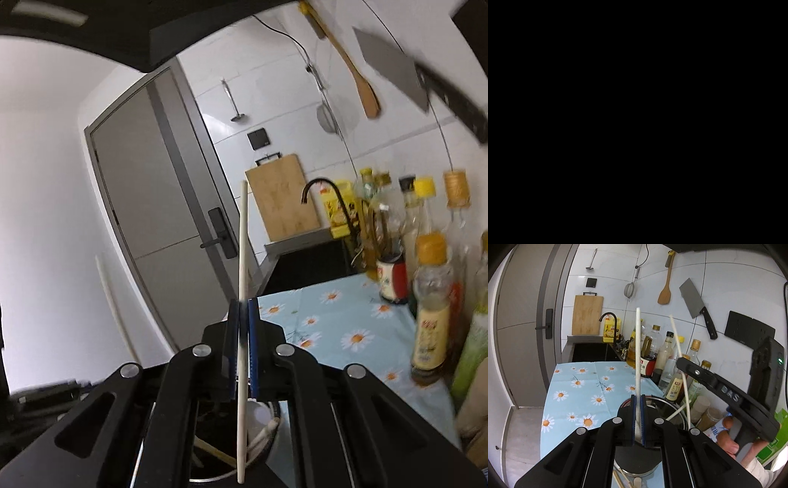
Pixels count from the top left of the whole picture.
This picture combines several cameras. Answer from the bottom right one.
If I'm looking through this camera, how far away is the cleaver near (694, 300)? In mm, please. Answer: 356 millimetres
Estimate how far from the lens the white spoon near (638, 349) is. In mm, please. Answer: 140 millimetres
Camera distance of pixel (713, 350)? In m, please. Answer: 0.333 metres
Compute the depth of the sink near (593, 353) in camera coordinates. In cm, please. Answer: 96.0 centimetres
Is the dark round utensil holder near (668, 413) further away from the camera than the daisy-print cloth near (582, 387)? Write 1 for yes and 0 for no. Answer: 0
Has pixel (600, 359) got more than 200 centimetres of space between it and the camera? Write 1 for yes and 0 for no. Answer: 0
